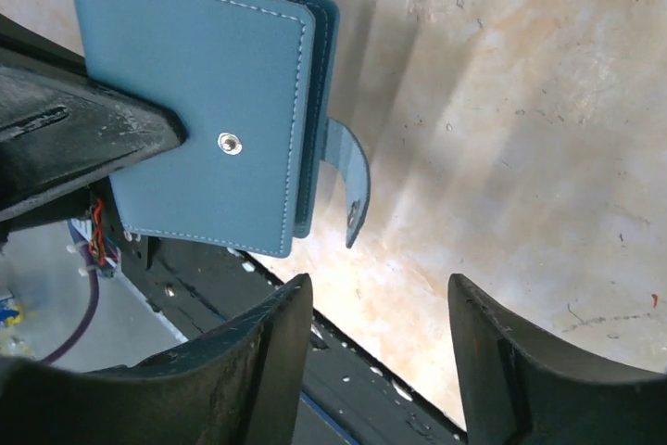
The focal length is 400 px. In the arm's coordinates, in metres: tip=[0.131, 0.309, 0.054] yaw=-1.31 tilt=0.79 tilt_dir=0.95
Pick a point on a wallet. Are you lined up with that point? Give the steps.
Wallet: pixel (222, 59)
Spot straight below the gripper: (433, 247)
Error right in the image ≈ -0.043 m
Error up in the image ≈ 0.076 m
Image right, in the arm's axes = (cos(yaw), sin(yaw)) = (cos(-1.31), sin(-1.31)) = (0.258, -0.966)
Image up, in the arm's axes = (-sin(yaw), cos(yaw)) = (0.966, 0.258)
Move = error right · image right + error up · image up = -0.043 · (0.258, -0.966) + 0.076 · (0.966, 0.258) = (0.062, 0.061) m
Goal = tip + move = (0.131, 0.309) + (0.062, 0.061) = (0.193, 0.370) m
Distance to move = √(0.062² + 0.061²) = 0.087 m
Lined up (within 0.02 m)? 0.087 ≥ 0.02, so no
